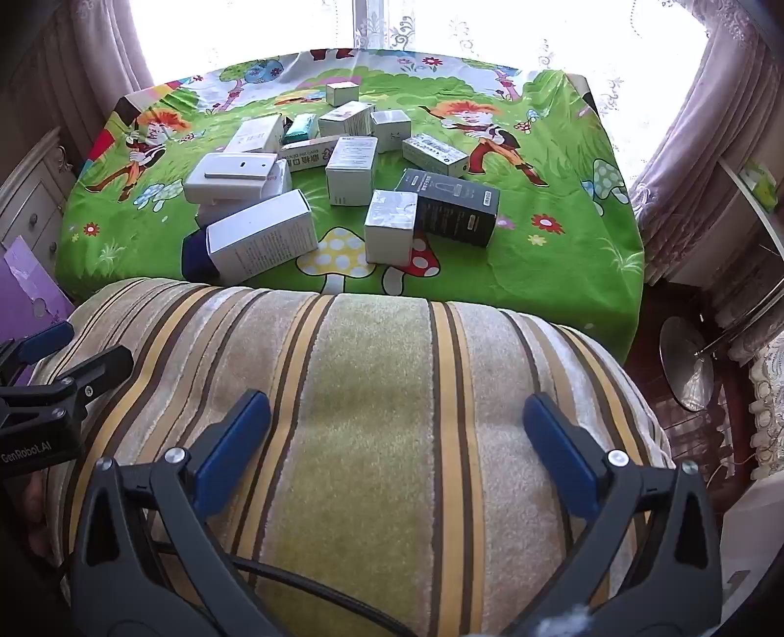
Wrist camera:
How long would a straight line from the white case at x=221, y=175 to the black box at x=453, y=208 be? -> The straight-line distance between the white case at x=221, y=175 and the black box at x=453, y=208 is 0.200 metres.
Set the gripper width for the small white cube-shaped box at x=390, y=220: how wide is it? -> The small white cube-shaped box at x=390, y=220 has a width of 0.033 metres.
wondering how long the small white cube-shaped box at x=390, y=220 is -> Tip to tip, the small white cube-shaped box at x=390, y=220 measures about 0.055 metres.
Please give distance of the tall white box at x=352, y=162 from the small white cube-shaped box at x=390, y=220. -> The estimated distance from the small white cube-shaped box at x=390, y=220 to the tall white box at x=352, y=162 is 0.088 metres.
